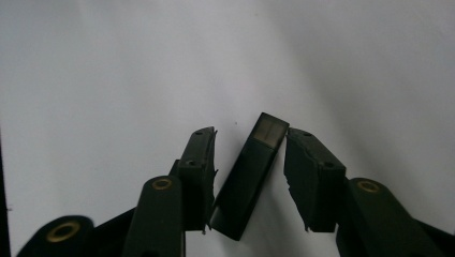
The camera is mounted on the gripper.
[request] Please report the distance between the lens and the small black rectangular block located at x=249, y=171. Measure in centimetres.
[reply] Around 10.9 centimetres.
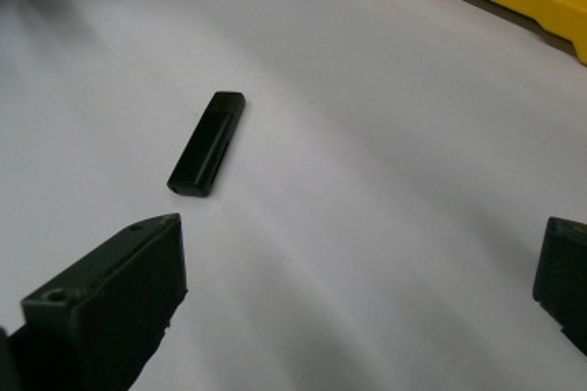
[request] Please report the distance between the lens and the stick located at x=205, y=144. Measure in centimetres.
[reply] Around 16.5 centimetres.
